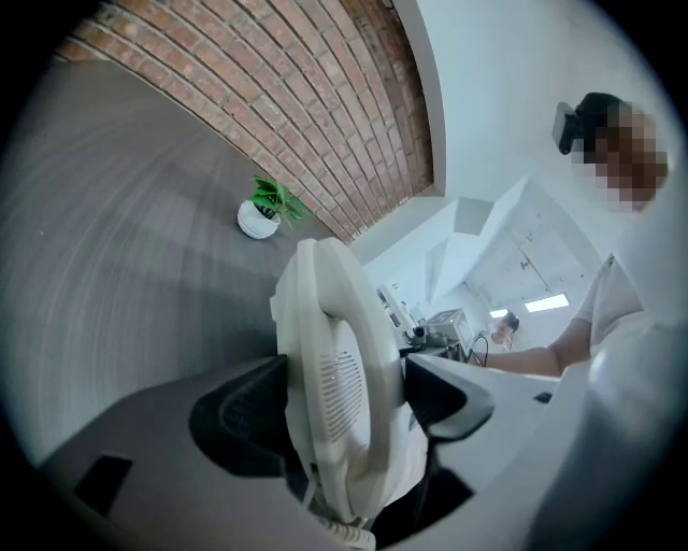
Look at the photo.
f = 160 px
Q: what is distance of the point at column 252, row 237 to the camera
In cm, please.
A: Somewhere near 22.5 centimetres.
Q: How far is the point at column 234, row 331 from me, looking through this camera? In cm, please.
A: Depth: 12.6 centimetres.
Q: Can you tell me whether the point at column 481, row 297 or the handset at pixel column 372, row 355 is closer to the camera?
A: It looks like the handset at pixel column 372, row 355 is nearer.
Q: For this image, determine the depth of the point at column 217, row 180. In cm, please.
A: Looks like 21.8 centimetres.
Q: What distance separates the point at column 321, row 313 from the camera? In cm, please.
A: 10.6 centimetres from the camera.
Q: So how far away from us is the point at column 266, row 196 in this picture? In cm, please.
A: 18.5 centimetres, roughly.
